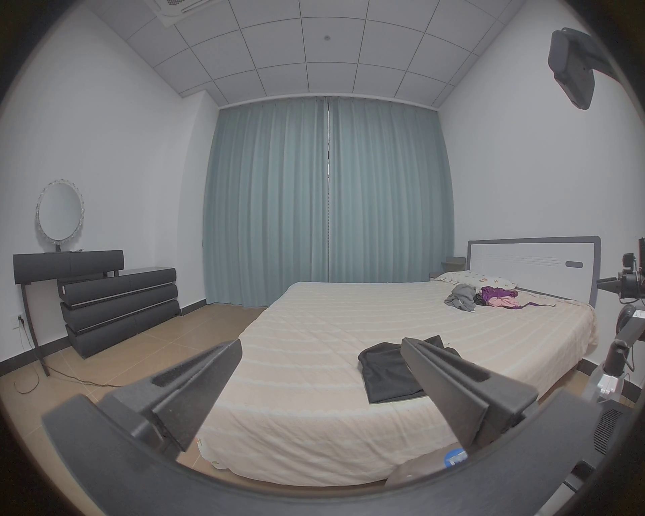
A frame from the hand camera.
Question: The spot at (259, 188) is how far from the camera, in m? Just the number.
Answer: 1.98

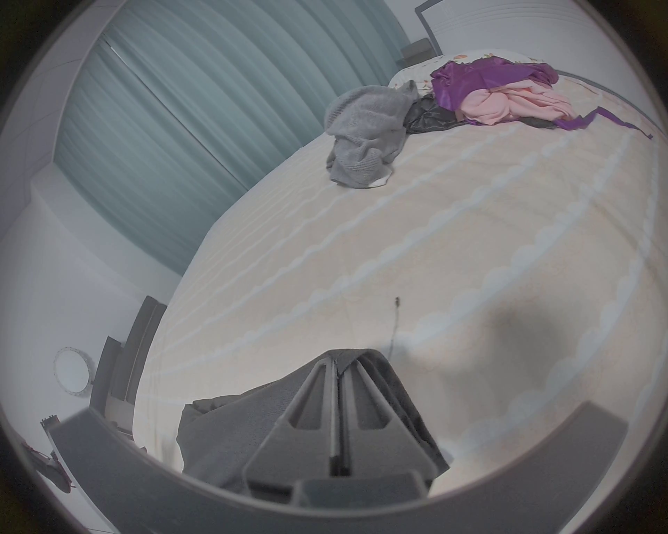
Question: The spot at (332, 247) is how far from the camera, in m? Just the number.
Answer: 0.22

